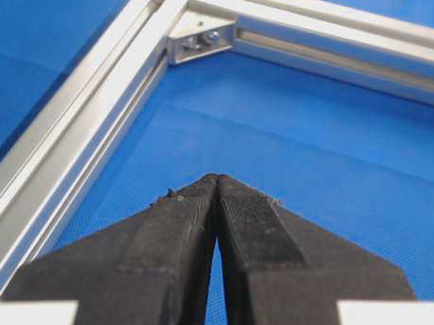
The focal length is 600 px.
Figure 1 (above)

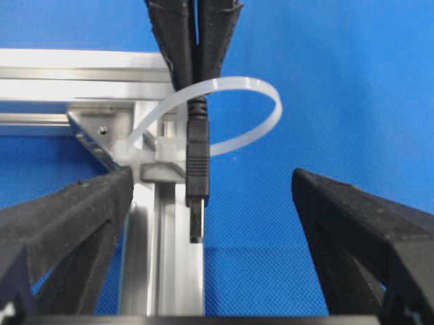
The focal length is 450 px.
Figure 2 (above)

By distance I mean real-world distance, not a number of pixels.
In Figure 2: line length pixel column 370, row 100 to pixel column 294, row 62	4.6 centimetres
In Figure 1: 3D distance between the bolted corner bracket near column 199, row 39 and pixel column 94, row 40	6.5 centimetres
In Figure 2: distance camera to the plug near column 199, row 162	14.2 centimetres
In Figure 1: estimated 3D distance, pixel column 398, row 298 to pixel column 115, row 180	22.5 centimetres
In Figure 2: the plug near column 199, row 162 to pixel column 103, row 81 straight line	8.0 centimetres
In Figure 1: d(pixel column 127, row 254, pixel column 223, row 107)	24.0 centimetres
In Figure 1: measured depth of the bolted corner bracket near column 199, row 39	33.3 centimetres
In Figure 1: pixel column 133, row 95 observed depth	30.2 centimetres
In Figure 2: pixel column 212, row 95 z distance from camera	23.8 centimetres
